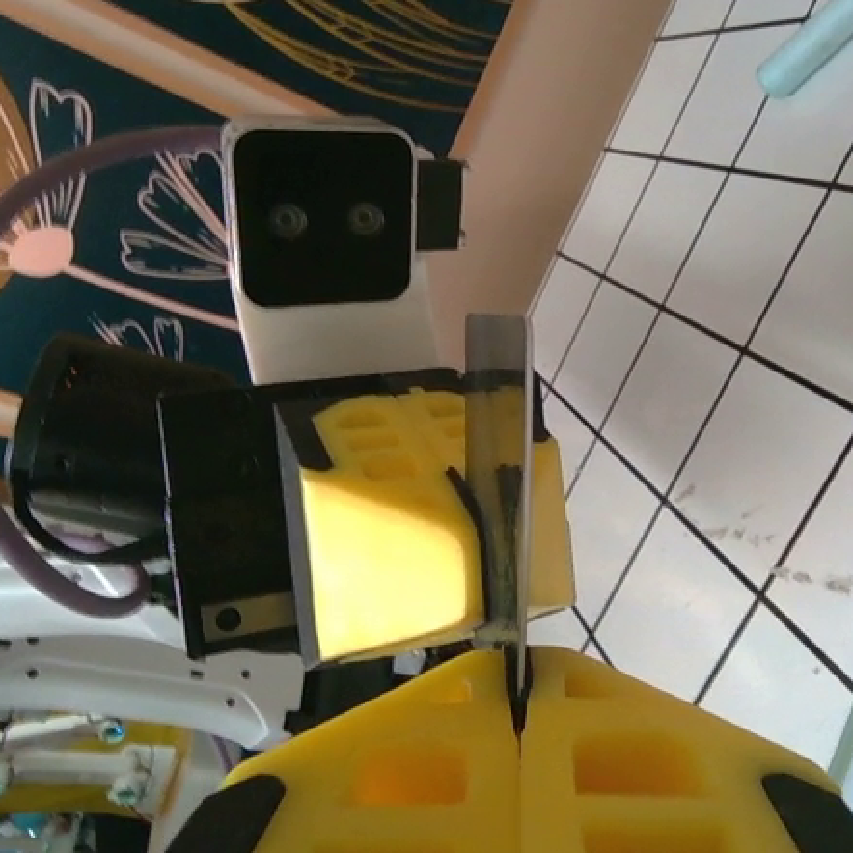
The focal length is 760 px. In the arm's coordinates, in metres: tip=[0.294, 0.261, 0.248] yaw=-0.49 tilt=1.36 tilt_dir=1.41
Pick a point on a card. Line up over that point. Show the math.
Card: pixel (500, 483)
Spot straight below the gripper: right of the picture
Gap right in the picture ≈ 0.007 m (measured in the arm's xy plane; from this camera angle, the point appears left of the landing spot)
Gap up in the picture ≈ 0.025 m
Picture right, in the arm's axes = (cos(yaw), sin(yaw)) = (cos(-0.49), sin(-0.49)) = (0.882, -0.471)
Picture up, in the arm's axes = (-sin(yaw), cos(yaw)) = (0.471, 0.882)
Move = gap right × picture right + gap up × picture up = 0.007 × (0.882, -0.471) + 0.025 × (0.471, 0.882) = (0.018, 0.019) m
Target = tip + move = (0.294, 0.261) + (0.018, 0.019) = (0.312, 0.280) m
Length of the move = √(0.018² + 0.019²) = 0.026 m
Lined up before the move (within 0.02 m)? 0.026 ≥ 0.02, so no
